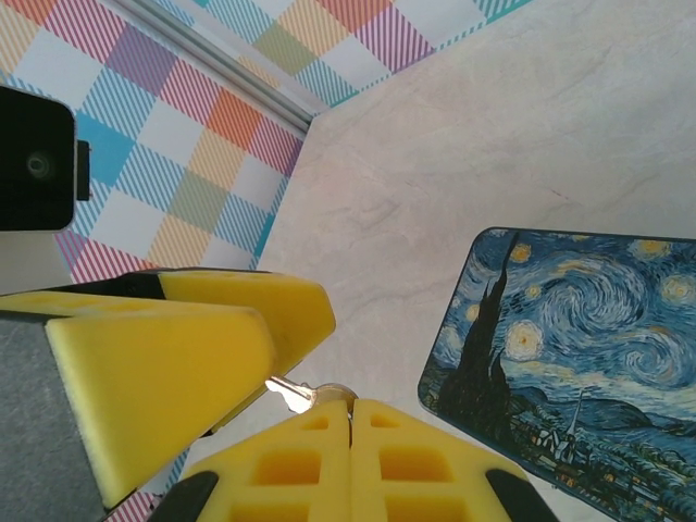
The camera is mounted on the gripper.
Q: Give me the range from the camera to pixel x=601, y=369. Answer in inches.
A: 8.0 in
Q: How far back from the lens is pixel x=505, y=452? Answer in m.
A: 0.222 m
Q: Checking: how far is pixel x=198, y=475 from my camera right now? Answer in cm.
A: 6.3 cm
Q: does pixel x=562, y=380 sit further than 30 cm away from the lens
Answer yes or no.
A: no
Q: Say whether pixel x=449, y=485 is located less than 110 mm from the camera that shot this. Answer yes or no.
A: yes
